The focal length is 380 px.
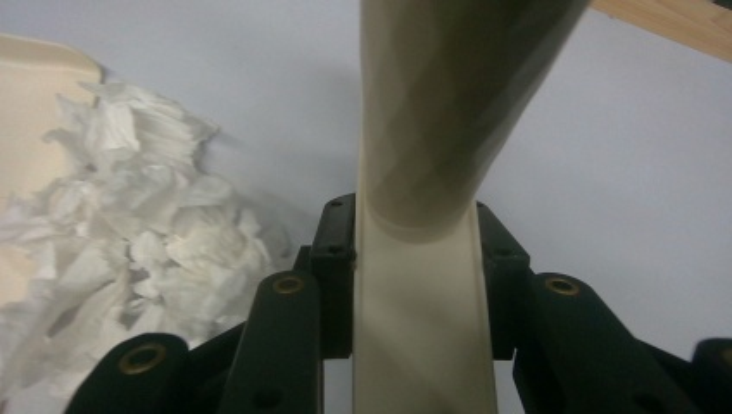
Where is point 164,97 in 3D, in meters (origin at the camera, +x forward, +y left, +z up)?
(0.181, 0.097, 0.053)

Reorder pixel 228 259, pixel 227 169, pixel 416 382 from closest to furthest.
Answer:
pixel 416 382 < pixel 228 259 < pixel 227 169

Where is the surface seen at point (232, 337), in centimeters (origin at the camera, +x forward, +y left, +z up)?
(7.0, 2.5, -2.5)

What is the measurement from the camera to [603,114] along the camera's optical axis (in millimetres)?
217

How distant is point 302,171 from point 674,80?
0.24 metres

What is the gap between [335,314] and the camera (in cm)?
8.1

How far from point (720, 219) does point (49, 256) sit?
304 millimetres

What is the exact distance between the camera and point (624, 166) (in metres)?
0.20

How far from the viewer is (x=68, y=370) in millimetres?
130

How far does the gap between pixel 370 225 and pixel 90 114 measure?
14.2 cm

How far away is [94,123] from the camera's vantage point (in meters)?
0.15

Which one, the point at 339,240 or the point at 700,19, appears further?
the point at 700,19

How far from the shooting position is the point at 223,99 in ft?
0.64

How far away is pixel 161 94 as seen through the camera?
7.54 inches

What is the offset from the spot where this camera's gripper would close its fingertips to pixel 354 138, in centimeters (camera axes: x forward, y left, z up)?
(8.0, 1.4, 4.1)

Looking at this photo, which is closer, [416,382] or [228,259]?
[416,382]

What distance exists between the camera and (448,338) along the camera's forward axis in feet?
0.24

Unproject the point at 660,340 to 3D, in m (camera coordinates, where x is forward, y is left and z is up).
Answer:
(0.166, -0.132, -0.060)

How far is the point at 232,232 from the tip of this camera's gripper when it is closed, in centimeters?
6.1

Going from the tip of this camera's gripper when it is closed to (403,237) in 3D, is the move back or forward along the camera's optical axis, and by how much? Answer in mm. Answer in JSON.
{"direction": "back", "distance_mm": 29}

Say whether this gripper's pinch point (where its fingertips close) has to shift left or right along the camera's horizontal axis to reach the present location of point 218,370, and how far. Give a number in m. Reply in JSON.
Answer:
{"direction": "left", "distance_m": 0.035}

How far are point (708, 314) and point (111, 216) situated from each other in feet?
0.83

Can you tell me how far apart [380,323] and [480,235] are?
3.1cm

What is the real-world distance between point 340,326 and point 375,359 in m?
0.01

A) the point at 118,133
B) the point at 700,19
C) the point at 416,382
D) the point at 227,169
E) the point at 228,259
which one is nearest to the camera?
the point at 416,382

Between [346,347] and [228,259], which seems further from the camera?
[228,259]

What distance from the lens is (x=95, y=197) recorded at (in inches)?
4.74
